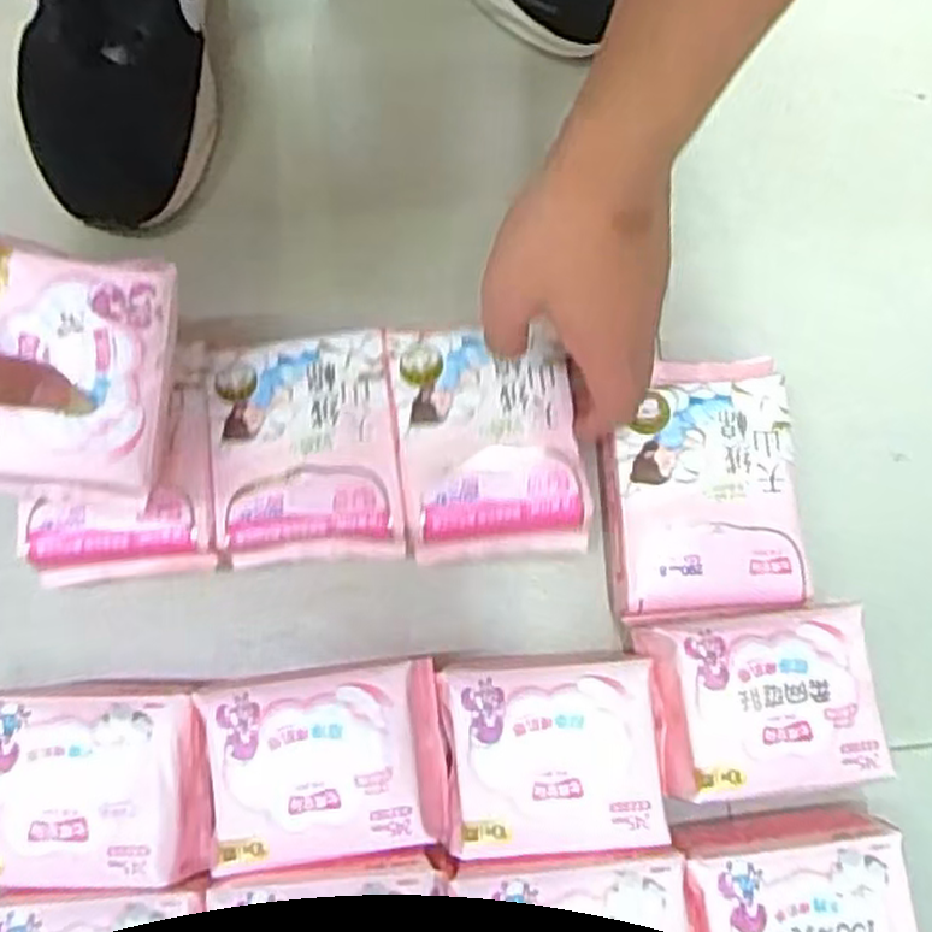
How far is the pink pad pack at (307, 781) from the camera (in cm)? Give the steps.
Opposite edges: (211, 785), (445, 755)
Physical span ≈ 11.1 cm
Apparent span = √((445 - 211)² + (785 - 755)²) = 236 px
Focal length ≈ 930 px
Distance from the camera = focal length × physical span / apparent span = 930 × 11.1 / 236 = 43.7 cm
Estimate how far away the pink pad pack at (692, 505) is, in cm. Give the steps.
Opposite edges: (704, 363), (704, 610)
Physical span ≈ 13.5 cm
Apparent span = 610 - 363 = 247 px
Distance from the camera = focal length × physical span / apparent span = 930 × 13.5 / 247 = 50.8 cm
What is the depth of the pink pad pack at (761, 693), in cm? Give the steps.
Opposite edges: (657, 718), (875, 688)
Physical span ≈ 10.8 cm
Apparent span = √((875 - 657)² + (718 - 688)²) = 220 px
Distance from the camera = focal length × physical span / apparent span = 930 × 10.8 / 220 = 45.7 cm
